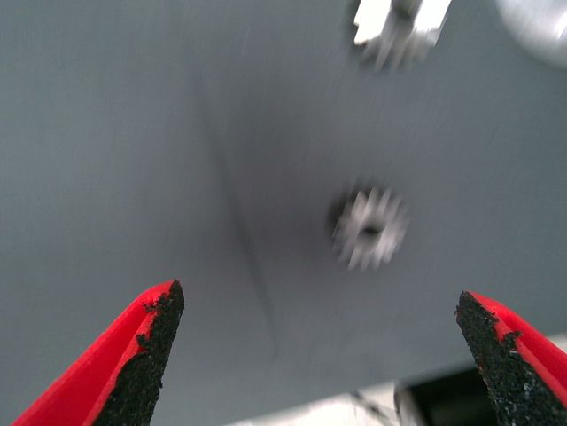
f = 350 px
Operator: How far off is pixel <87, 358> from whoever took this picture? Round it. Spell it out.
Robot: seven centimetres
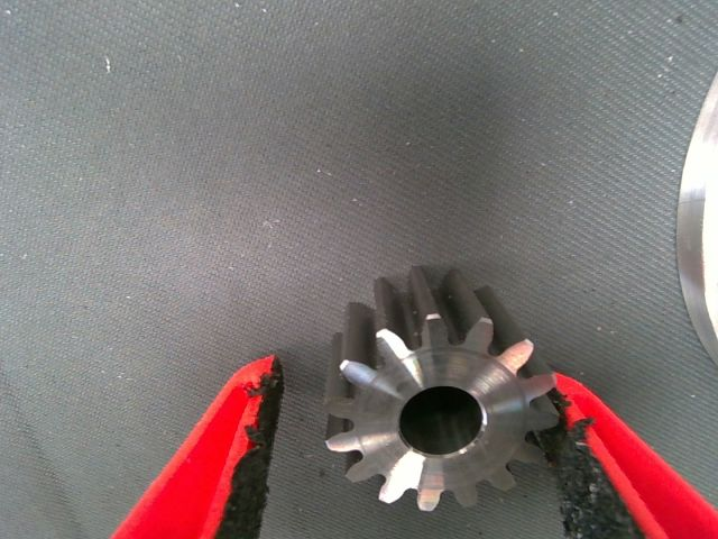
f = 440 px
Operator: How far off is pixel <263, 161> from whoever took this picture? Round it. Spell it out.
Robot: nine centimetres
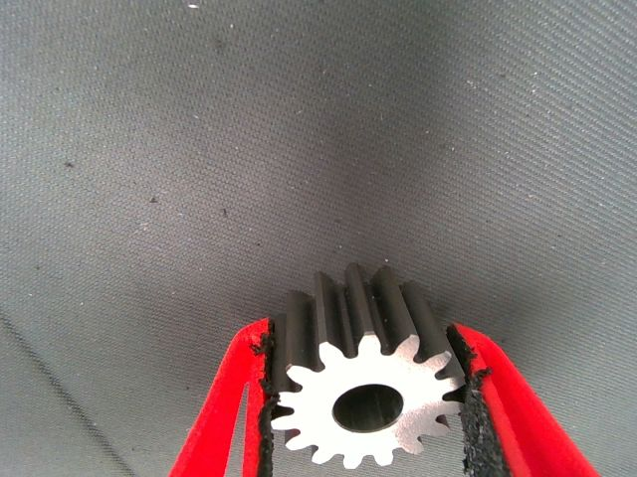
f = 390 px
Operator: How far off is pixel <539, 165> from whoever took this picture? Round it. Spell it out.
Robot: eight centimetres
